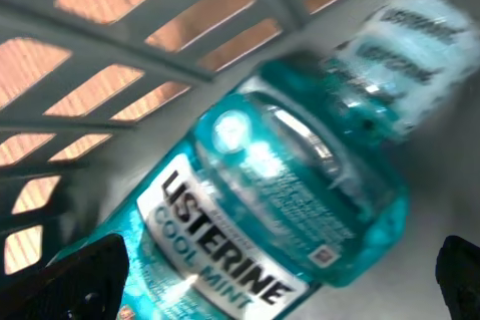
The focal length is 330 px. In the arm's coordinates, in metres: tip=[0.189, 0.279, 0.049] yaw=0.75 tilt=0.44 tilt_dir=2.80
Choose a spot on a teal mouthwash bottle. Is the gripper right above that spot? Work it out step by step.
Teal mouthwash bottle: pixel (261, 218)
Where the gripper would land: (276, 255)
Error right in the picture ≈ -0.005 m
Error up in the picture ≈ 0.011 m
Picture right, in the arm's axes = (cos(yaw), sin(yaw)) = (cos(0.75), sin(0.75)) = (0.732, 0.682)
Picture up, in the arm's axes = (-sin(yaw), cos(yaw)) = (-0.682, 0.732)
Move = error right · picture right + error up · picture up = -0.005 · (0.732, 0.682) + 0.011 · (-0.682, 0.732) = (-0.011, 0.005) m
New position = tip + move = (0.189, 0.279) + (-0.011, 0.005) = (0.178, 0.284) m
Distance to move = √((-0.011)² + 0.005²) = 0.012 m
Lined up (within 0.02 m)? 0.012 < 0.02, so yes
